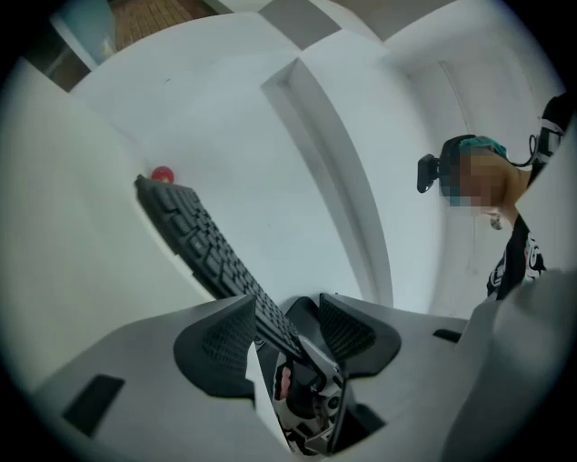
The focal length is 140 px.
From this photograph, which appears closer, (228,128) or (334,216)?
(228,128)

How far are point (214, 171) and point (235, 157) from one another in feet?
0.309

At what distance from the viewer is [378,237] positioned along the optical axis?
66.4 cm

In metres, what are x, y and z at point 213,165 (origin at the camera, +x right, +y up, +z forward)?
(-0.277, 0.241, 0.438)

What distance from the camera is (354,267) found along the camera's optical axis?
31.53 inches

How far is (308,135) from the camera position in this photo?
562 millimetres

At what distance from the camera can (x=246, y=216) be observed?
1.714ft

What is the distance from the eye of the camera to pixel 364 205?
62.9cm

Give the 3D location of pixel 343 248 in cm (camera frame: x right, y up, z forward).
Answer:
(30.5, -10.0, 73.7)

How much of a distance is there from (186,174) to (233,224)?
257 mm

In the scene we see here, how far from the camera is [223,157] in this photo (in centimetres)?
44.7

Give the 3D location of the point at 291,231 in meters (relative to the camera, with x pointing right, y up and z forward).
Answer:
(0.012, -0.002, 0.608)

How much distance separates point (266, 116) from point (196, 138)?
29.7 centimetres

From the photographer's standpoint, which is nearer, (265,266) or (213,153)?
(213,153)

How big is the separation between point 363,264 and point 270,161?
2.696 feet

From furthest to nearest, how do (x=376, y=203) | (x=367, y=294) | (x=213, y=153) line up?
1. (x=367, y=294)
2. (x=376, y=203)
3. (x=213, y=153)

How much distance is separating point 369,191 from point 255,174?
50.6 centimetres

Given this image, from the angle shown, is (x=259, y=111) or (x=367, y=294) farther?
(x=367, y=294)

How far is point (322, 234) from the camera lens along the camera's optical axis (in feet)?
2.198

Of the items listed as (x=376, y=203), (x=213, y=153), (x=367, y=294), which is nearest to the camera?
(x=213, y=153)

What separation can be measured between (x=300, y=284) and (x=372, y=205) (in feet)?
1.729

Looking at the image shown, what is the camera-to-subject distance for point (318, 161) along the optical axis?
0.603 metres

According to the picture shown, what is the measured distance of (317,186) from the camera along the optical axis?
0.621 m
